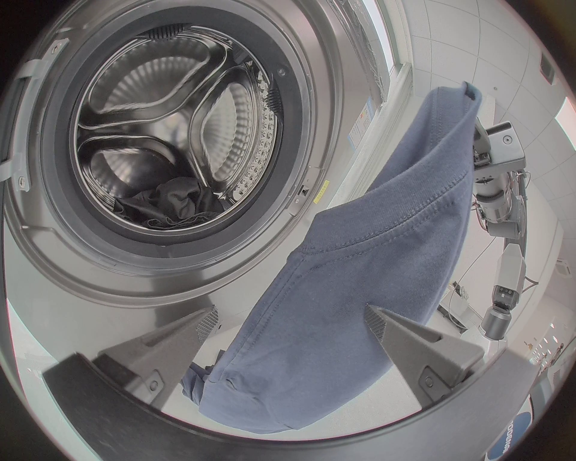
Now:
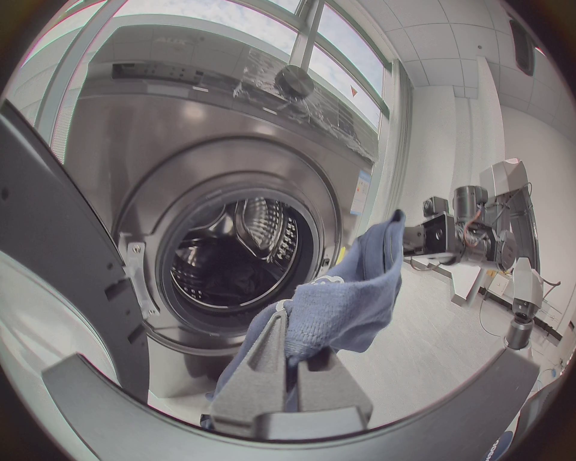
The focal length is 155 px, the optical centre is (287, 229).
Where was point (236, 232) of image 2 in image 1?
[189, 144]
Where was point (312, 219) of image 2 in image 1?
[309, 107]
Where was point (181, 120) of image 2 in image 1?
out of view
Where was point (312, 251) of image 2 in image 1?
[293, 162]
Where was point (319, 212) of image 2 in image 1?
[317, 108]
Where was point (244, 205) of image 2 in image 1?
[209, 111]
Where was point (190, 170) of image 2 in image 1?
out of view
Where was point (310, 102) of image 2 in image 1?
out of view
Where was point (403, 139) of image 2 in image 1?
[387, 134]
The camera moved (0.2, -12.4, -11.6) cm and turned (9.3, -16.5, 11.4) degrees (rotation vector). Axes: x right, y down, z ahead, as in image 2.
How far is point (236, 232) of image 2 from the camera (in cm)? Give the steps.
In image 1: (189, 144)
Lens distortion: too large to triangulate
Depth ≈ 52.7 cm
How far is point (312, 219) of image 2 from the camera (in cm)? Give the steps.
In image 1: (309, 107)
Lens distortion: too large to triangulate
Depth ≈ 30.9 cm
